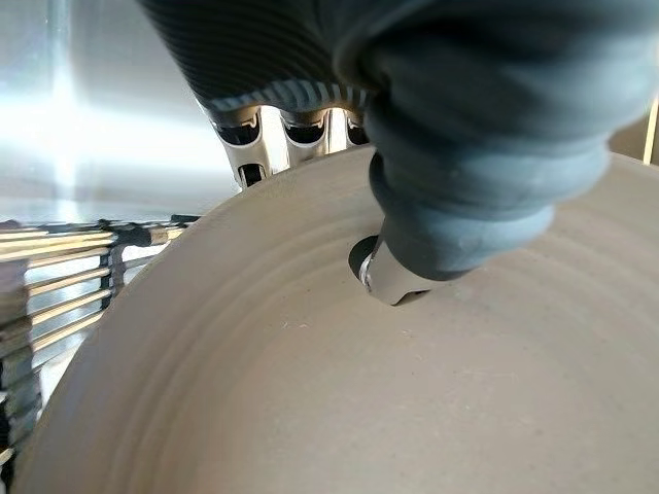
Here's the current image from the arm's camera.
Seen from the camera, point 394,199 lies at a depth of 3 in.
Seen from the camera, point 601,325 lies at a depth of 5 in.
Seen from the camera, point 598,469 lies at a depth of 4 in.
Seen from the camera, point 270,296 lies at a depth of 5 in.
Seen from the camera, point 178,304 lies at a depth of 4 in.
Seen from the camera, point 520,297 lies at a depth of 5 in.
